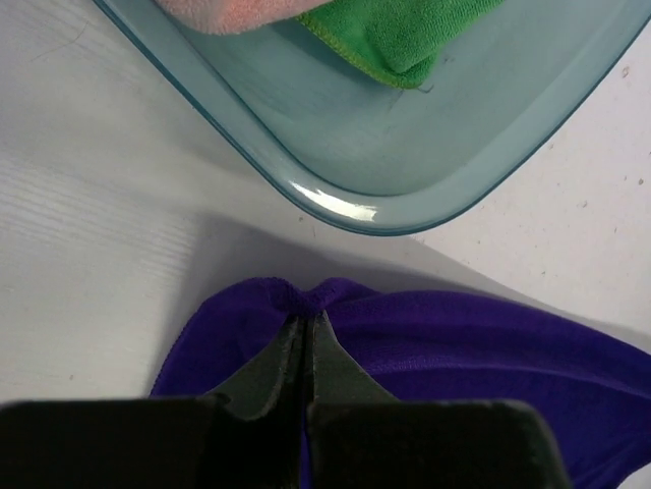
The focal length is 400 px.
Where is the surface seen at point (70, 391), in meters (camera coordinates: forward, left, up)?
(0.225, 0.150, -0.083)

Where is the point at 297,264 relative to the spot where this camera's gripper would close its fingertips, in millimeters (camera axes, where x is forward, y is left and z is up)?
(104, 14, 14)

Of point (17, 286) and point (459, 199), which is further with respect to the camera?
point (17, 286)

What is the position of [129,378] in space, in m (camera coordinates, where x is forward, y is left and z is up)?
(0.236, 0.122, -0.078)

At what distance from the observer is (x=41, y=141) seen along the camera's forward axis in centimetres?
18.0

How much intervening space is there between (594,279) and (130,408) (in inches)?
17.38

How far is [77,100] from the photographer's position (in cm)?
18.0

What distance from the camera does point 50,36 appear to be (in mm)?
169

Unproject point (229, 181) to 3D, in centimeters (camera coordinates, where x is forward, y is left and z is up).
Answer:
(21.9, 5.7, 3.6)

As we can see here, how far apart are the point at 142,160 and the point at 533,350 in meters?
0.31

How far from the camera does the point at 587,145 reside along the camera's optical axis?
0.31 m

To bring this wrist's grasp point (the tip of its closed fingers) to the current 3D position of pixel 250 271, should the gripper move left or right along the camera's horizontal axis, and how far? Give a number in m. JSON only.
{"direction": "left", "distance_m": 0.041}

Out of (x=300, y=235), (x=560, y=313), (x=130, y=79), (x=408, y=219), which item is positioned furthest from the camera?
(x=560, y=313)

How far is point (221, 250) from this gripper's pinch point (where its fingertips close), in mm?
102

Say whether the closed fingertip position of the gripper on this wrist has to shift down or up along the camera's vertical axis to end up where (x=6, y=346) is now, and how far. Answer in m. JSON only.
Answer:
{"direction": "down", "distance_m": 0.027}

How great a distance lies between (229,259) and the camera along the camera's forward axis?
234mm

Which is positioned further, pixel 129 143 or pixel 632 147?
pixel 632 147

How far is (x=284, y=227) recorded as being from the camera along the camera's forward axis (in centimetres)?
24.0

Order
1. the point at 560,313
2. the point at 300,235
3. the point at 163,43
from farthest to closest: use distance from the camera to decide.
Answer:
1. the point at 560,313
2. the point at 300,235
3. the point at 163,43

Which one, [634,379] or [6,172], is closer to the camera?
[6,172]

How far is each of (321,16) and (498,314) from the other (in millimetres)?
235

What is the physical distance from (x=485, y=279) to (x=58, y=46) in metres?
0.31

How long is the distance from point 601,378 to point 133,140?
0.43 meters

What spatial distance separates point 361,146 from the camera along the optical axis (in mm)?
241

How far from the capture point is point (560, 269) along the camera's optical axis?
14.00 inches

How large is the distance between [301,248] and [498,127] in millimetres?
130

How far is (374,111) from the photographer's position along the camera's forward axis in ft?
0.78
